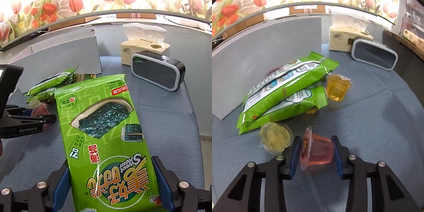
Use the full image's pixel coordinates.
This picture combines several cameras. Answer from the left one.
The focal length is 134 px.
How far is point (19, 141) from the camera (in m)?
0.243
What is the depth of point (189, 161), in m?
0.185
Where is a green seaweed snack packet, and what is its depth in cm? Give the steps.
Location: (107, 145)
Edges: (68, 165), (145, 142)
Span in the image = √((145 − 68)² + (165 − 142)²) = 80 px
Real span ≈ 6.4 cm
Depth = focal length × real span ÷ span in the image = 134 × 6.4 ÷ 80 = 10.7 cm
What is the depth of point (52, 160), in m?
0.210
